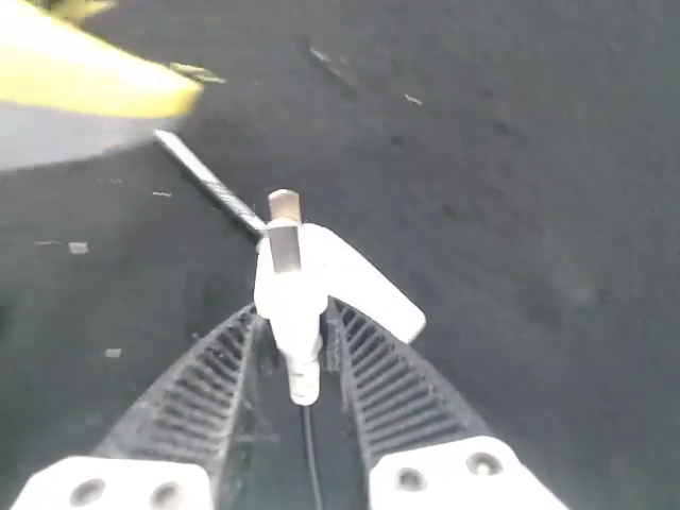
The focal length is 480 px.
How far back from the lens is point (544, 249) (cm)? Reply in plain English.
Somewhere near 18.6 centimetres.

the camera and point (633, 270) less than 10 centimetres apart?
no

How far is point (493, 488) located from point (497, 384) (cm)? Reply in plain English.
11.0 centimetres or so.

Determine the additional camera distance of point (281, 257) over point (493, 488). In cm, please. Reply in plain English.
Around 3.5 centimetres, I think.

what depth is point (252, 256) at
In cm, please. Reply in plain English.
About 17.7 centimetres.

What's the z-distance of point (497, 384) from the camera (cm)? Reply in plain English.
The depth is 17.4 centimetres.

How far from the camera would you say point (333, 425) is (cm)? Reply in plain English.
16.7 centimetres or so.

how far is point (252, 256) from point (544, 249) in real life
In cm, please. Reply in plain English.
Somewhere around 11.1 centimetres.

